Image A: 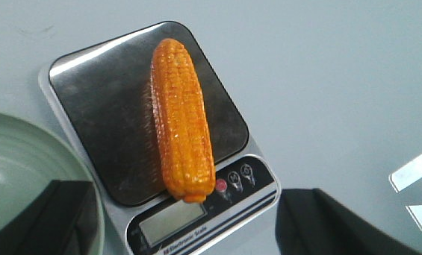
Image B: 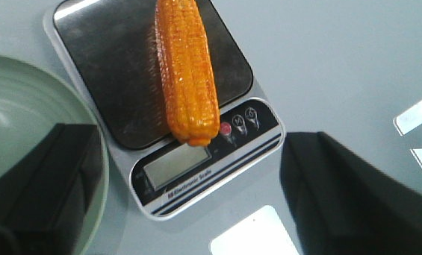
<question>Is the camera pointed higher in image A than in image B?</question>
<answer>yes</answer>
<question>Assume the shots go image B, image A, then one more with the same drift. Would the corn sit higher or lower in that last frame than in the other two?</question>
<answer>lower</answer>
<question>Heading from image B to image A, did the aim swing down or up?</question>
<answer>up</answer>
